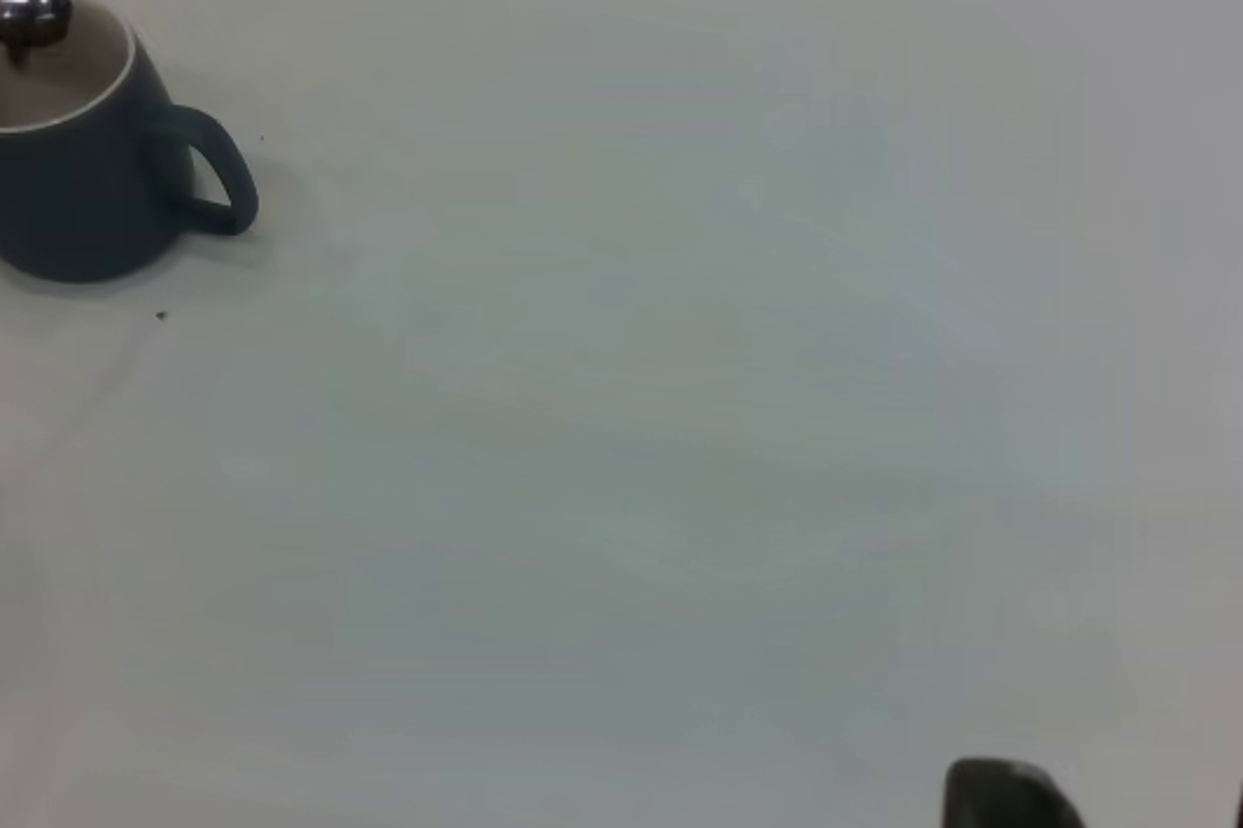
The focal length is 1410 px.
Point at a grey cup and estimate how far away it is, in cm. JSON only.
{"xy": [54, 157], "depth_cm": 51.3}
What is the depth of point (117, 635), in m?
0.502
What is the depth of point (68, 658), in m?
0.497
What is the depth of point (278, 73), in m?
0.644
